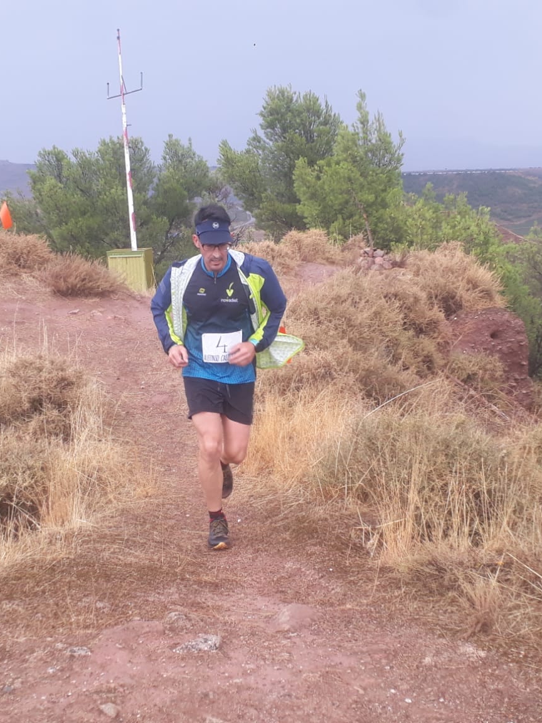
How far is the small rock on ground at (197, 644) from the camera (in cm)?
274.6
